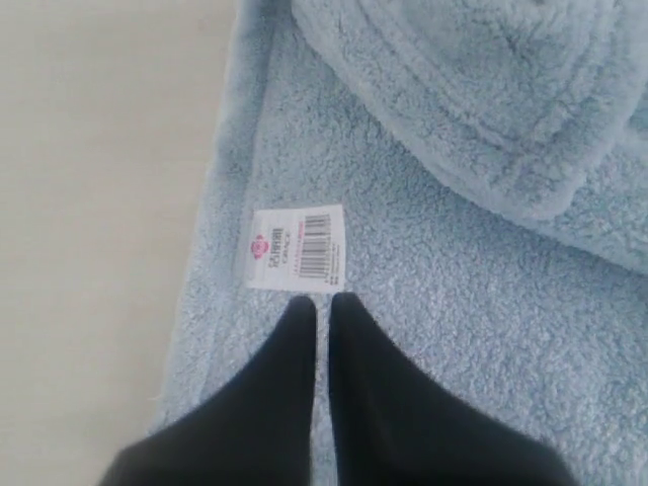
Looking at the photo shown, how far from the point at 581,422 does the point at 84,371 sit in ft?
0.58

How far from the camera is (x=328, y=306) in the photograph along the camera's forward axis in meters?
0.12

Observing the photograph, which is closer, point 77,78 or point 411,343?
point 411,343

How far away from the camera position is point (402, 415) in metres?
0.07

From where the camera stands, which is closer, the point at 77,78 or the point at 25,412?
the point at 25,412

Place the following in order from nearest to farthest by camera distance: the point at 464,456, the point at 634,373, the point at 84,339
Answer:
the point at 464,456
the point at 634,373
the point at 84,339

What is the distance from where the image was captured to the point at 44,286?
207mm

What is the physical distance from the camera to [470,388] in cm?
16.8

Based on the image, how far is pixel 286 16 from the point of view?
22.3 centimetres

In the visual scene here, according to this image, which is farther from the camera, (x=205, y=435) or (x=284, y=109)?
(x=284, y=109)

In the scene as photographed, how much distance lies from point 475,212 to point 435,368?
0.06m

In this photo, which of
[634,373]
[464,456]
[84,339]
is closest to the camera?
[464,456]

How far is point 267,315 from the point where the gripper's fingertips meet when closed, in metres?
0.07

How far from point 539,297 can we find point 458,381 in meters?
0.04

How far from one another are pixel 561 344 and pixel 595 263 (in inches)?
1.21

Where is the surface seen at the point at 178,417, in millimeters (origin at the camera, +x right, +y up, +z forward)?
(-52, -72, 183)

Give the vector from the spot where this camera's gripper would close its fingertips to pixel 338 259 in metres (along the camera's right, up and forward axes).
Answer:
(0.005, 0.017, 0.068)

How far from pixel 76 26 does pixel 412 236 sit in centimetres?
19.2

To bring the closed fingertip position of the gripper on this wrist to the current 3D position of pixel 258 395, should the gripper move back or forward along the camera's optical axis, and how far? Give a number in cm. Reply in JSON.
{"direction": "back", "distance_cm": 4.7}

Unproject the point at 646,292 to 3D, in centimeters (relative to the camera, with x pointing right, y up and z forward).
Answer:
(10.8, -2.4, 16.8)

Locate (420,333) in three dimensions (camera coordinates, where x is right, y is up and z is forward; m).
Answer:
(0.035, -0.040, 0.176)

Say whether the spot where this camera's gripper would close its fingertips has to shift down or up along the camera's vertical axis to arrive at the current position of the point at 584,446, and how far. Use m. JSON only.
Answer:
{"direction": "down", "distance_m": 0.039}

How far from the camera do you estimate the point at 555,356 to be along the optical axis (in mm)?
167

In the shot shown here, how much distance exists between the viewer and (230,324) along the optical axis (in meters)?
0.19

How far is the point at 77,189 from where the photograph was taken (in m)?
0.22

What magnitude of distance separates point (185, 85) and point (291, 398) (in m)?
0.18

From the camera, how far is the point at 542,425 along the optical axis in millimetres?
162
